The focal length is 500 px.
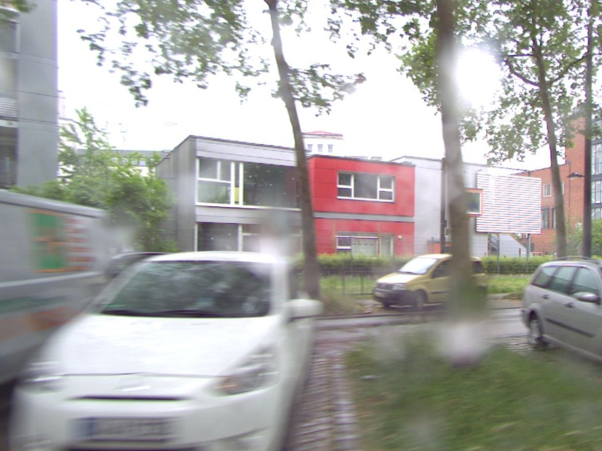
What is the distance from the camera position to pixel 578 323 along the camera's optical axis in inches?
247

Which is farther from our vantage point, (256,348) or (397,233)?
(397,233)

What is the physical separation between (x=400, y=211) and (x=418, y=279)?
18.7 metres

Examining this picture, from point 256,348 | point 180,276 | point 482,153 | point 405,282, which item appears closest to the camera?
point 256,348

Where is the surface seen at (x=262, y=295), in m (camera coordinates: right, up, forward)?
(-0.37, -0.66, 4.94)

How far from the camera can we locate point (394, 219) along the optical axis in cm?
3143

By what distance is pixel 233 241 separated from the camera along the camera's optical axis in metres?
36.1

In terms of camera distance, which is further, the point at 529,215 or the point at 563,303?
the point at 529,215

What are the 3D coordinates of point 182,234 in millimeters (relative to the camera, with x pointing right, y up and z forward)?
(-6652, -521, 29248)

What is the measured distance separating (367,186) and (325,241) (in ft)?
23.9

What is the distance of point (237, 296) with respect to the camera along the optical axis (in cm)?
586

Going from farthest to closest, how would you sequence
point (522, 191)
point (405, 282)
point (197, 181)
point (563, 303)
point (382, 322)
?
point (522, 191), point (197, 181), point (405, 282), point (382, 322), point (563, 303)

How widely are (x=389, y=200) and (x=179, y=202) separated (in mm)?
12602

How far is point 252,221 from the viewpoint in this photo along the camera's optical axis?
30.0 meters

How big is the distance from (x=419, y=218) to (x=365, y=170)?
16.8 feet

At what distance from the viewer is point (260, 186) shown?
4200 centimetres

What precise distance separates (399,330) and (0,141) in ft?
74.8

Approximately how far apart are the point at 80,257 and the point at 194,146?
79.2 feet

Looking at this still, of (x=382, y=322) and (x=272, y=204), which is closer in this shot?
(x=382, y=322)

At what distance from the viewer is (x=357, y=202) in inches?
1202

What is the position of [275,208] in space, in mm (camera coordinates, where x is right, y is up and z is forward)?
(-1515, 999, 30812)

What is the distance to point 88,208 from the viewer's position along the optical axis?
775 inches

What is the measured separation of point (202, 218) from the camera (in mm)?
28822
